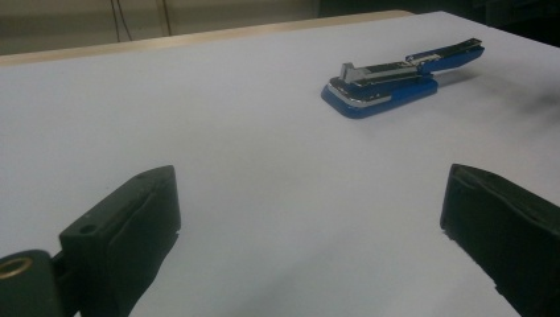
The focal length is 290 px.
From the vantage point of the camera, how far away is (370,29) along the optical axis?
1.557 feet

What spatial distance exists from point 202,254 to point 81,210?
84 mm

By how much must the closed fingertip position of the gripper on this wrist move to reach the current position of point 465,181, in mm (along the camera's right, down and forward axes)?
(43, -1, -33)

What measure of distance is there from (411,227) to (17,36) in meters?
1.454

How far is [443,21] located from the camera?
532 mm

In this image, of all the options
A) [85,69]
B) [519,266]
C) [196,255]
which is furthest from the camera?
[85,69]

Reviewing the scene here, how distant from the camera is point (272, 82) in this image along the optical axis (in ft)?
1.035

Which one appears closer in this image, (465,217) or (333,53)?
(465,217)

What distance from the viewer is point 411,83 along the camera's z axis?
0.309m

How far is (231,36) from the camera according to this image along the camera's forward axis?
473 millimetres

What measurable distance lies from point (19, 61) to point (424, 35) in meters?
0.584

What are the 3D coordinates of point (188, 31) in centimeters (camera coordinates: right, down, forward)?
(-45.9, -63.6, 142.1)

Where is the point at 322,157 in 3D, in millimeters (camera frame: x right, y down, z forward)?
(34, -1, 228)

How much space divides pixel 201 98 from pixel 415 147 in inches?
8.02

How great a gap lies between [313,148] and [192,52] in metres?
0.224

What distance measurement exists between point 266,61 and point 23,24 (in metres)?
1.212

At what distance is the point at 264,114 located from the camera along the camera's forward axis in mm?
269

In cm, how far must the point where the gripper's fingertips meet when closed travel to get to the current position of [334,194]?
9.3

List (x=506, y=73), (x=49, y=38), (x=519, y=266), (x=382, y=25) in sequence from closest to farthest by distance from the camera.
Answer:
(x=519, y=266) < (x=506, y=73) < (x=382, y=25) < (x=49, y=38)

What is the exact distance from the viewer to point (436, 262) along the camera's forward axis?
0.167 m

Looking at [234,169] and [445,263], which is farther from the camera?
[234,169]

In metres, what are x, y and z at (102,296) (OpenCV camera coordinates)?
(-0.038, 0.029, 0.060)

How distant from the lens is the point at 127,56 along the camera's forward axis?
1.112 ft

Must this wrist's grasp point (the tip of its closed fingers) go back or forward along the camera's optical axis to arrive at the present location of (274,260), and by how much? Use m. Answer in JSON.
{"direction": "forward", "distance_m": 0.047}

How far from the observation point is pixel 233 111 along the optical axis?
0.268 metres

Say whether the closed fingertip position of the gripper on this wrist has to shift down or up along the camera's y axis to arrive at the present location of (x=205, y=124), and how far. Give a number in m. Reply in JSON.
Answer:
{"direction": "up", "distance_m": 0.037}

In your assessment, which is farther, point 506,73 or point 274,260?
point 506,73
